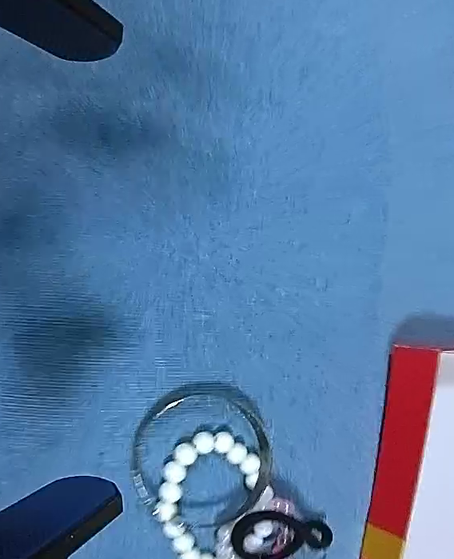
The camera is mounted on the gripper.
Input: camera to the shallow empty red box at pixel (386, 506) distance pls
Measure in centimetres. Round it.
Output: Around 26cm.
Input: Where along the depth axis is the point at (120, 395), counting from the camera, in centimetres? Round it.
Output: It's 19cm away.
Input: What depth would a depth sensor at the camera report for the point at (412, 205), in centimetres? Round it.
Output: Close to 29cm.
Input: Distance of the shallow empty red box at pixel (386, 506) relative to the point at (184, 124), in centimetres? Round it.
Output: Close to 24cm.
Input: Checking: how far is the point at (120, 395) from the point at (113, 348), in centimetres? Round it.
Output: Roughly 2cm.
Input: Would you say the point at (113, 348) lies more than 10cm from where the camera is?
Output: Yes.
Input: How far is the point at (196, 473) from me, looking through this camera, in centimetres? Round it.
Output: Maybe 21cm.
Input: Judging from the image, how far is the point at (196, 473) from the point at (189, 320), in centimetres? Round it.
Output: Best guess: 7cm.
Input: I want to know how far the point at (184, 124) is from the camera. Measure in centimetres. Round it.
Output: 21cm from the camera.
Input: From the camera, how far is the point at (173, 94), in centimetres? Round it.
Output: The point at (173, 94) sits about 21cm away.
